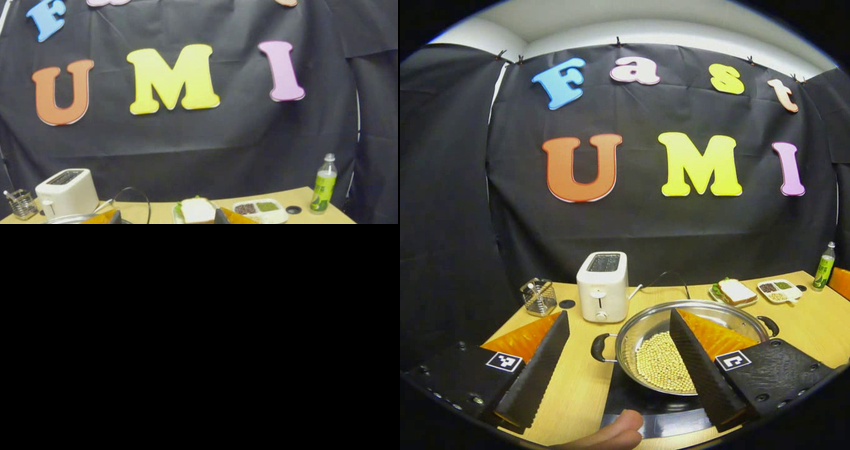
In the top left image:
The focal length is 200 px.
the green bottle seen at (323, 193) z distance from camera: 45.7 cm.
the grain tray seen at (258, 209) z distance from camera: 54.3 cm.
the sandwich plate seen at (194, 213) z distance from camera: 50.9 cm.
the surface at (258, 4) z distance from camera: 82.7 cm.
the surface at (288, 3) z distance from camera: 82.4 cm.
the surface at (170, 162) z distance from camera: 77.1 cm.
